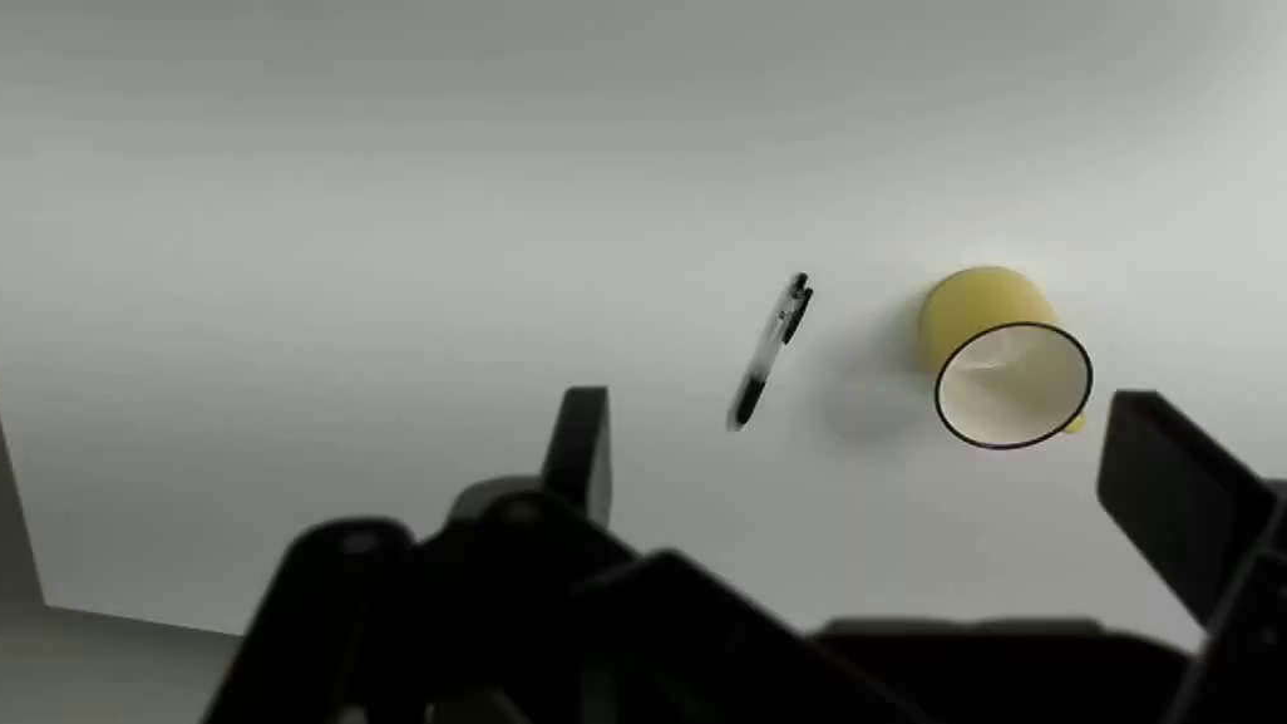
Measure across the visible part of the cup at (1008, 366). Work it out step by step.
Actual span ≈ 11.9 cm
Endpoints: (984, 266), (1028, 444)
Apparent span = √((1028 - 984)² + (444 - 266)²) = 183 px
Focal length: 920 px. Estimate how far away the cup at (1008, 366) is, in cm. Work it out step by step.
Depth = focal length · actual span / apparent span = 920 · 11.9 / 183 = 59.8 cm
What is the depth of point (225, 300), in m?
0.66
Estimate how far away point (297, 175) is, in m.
0.60
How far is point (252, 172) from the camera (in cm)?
60.5
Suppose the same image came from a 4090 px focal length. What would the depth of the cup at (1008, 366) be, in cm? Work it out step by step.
Depth = focal length · actual span / apparent span = 4090 · 11.9 / 183 = 266.0 cm
